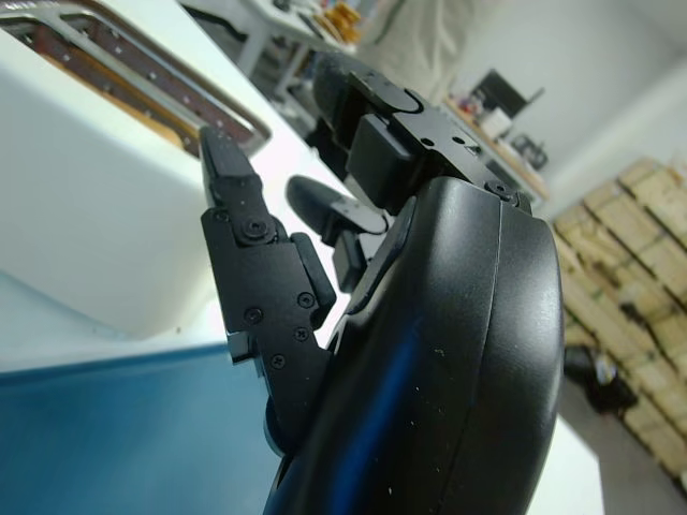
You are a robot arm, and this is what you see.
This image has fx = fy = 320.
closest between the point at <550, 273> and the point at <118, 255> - The point at <550, 273>
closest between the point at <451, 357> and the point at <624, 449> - The point at <451, 357>
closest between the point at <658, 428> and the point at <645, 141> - The point at <658, 428>
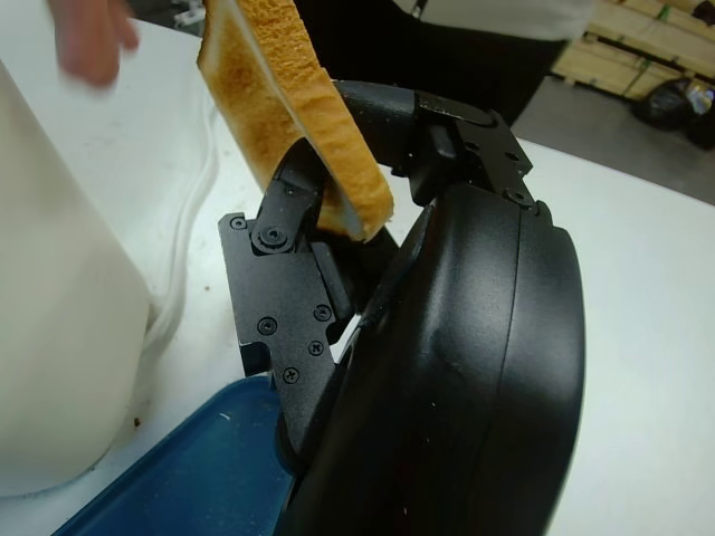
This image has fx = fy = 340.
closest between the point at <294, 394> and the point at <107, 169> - The point at <294, 394>
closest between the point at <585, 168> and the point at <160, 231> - The point at <160, 231>
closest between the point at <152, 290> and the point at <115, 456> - The point at <115, 456>
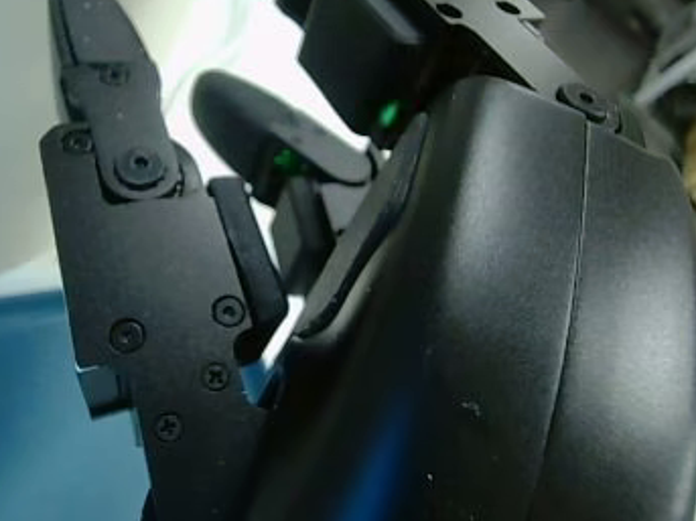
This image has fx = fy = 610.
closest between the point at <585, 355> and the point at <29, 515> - The point at <585, 355>
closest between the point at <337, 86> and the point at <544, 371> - The point at <544, 371>
